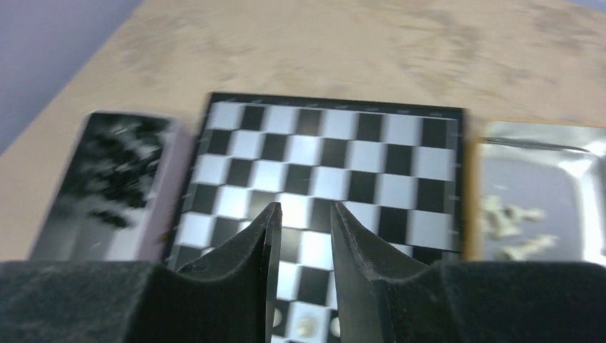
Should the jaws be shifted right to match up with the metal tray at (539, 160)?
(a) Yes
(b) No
(a)
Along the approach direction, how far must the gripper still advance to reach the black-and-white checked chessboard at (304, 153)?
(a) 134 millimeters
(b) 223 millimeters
(a)
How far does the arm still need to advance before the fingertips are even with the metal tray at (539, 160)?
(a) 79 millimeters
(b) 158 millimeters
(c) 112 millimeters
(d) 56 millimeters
(c)
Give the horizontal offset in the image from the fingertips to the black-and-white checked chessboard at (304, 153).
left 3 millimeters
